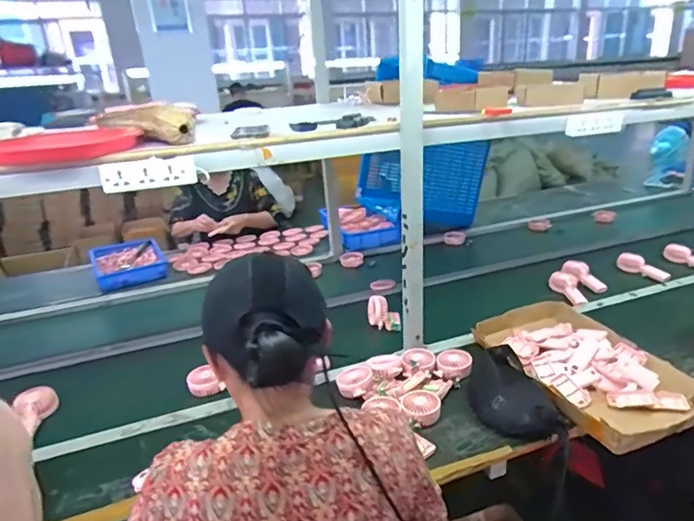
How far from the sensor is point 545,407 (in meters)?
1.032

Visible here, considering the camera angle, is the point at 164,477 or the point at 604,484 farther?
the point at 604,484

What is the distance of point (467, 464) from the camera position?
987mm

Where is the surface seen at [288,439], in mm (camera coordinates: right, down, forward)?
(-72, 222, 645)

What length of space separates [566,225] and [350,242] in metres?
0.857

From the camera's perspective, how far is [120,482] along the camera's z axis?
1.051 m

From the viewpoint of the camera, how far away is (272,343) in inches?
24.82

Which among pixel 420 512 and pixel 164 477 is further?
pixel 420 512

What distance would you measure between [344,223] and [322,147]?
3.461 feet

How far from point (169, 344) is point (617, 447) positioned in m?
1.195

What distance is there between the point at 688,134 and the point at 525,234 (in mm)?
883

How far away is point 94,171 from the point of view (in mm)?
1030

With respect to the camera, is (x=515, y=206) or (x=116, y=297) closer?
(x=116, y=297)

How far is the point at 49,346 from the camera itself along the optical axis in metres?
1.902

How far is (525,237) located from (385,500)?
1485mm

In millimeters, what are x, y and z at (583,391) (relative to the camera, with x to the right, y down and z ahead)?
(528, 293, 1115)

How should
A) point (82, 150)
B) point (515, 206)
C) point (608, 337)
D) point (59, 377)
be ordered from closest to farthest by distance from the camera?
point (82, 150) → point (608, 337) → point (59, 377) → point (515, 206)

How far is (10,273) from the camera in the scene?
2198 millimetres

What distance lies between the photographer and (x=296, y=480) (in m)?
0.630

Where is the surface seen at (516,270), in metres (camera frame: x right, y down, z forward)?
(0.583, 0.035, 1.725)

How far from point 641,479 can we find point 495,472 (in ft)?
1.846

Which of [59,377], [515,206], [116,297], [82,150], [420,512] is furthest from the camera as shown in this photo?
[515,206]

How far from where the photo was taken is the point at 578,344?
1226 millimetres
